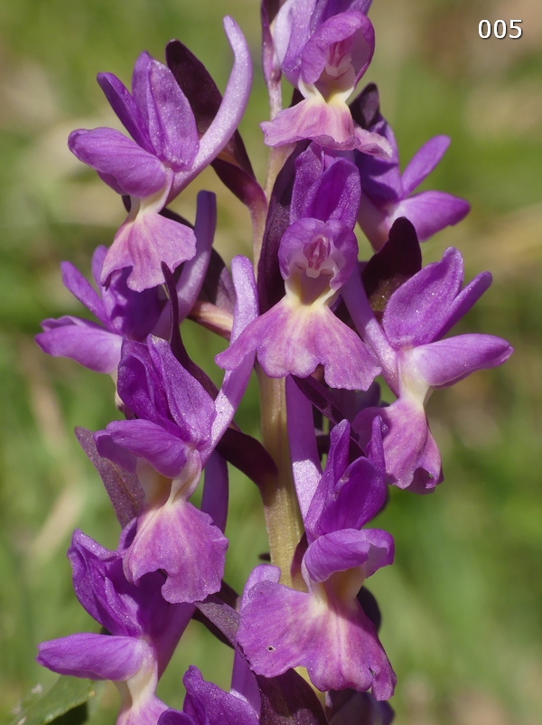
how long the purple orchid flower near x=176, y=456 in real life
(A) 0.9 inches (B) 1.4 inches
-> (B)
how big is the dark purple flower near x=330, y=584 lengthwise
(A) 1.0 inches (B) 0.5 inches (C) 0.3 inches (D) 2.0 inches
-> (A)
